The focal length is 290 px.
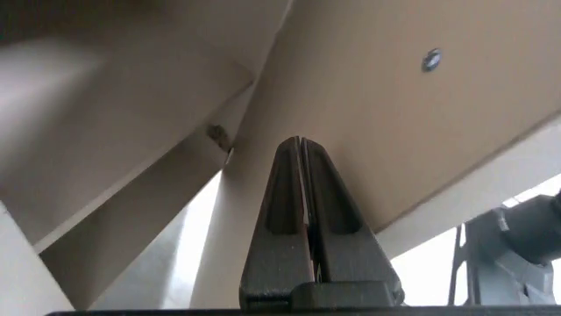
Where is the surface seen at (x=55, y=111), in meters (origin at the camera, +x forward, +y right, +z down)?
(0.305, -0.244, -0.054)

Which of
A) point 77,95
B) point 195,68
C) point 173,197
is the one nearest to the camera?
point 77,95

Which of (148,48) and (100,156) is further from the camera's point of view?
(148,48)

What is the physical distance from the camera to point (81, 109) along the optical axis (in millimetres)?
320

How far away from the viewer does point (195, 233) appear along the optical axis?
683 millimetres

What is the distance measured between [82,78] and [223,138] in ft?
0.926

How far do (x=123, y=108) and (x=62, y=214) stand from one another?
0.471 ft

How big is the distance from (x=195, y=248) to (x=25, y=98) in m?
0.461

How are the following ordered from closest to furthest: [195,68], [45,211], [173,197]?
[45,211] → [195,68] → [173,197]

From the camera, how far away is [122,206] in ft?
1.739

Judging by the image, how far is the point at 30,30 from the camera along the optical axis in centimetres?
35.4

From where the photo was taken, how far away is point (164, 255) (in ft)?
2.041

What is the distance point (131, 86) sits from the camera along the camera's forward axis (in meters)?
0.366

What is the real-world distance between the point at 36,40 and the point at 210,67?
21.8cm

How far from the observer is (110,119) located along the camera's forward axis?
1.071 ft

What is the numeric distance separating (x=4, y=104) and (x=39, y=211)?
5.16 inches

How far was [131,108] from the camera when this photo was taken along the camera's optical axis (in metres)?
0.347

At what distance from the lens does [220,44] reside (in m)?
0.475

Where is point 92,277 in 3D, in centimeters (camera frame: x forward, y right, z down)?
(45.6, -30.4, 18.8)

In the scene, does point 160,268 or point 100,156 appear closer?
point 100,156

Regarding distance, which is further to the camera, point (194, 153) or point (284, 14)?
point (194, 153)

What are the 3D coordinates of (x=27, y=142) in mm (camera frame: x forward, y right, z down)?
(276, -248, -19)

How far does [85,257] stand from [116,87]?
0.298 m
